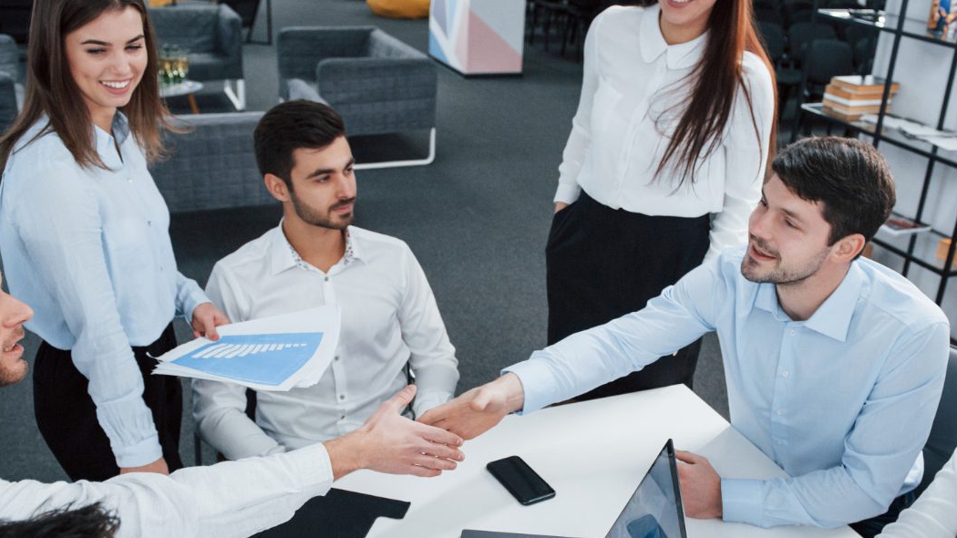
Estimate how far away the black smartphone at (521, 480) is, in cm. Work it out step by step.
Edge pixels: (486, 466), (555, 495)
Actual size parallel to the image plane ≈ 15.2 cm
Size in pixels = √((555 - 486)² + (495 - 466)²) = 75 px
Focal length ≈ 930 px
Depth = focal length × actual size / size in pixels = 930 × 15.2 / 75 = 188.5 cm
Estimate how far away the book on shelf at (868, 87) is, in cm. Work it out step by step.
Edge pixels: (827, 86), (899, 86)
Actual size parallel to the image plane ≈ 32.0 cm
Size in pixels = 899 - 827 = 72 px
Depth = focal length × actual size / size in pixels = 930 × 32.0 / 72 = 413.3 cm
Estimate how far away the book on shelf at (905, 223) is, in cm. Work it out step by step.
Edge pixels: (886, 219), (929, 229)
Actual size parallel to the image plane ≈ 19.4 cm
Size in pixels = √((929 - 886)² + (229 - 219)²) = 44 px
Depth = focal length × actual size / size in pixels = 930 × 19.4 / 44 = 410.0 cm
